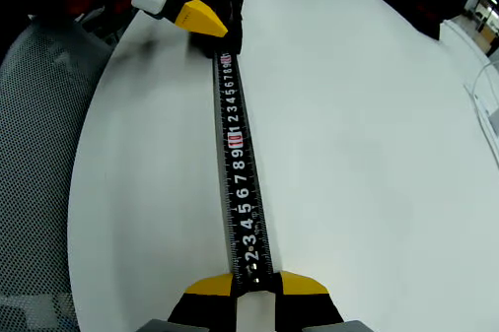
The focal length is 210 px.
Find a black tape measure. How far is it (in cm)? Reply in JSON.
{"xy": [245, 217], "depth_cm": 11.7}
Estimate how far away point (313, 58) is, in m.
0.203
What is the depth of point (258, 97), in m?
0.182
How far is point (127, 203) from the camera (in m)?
0.147
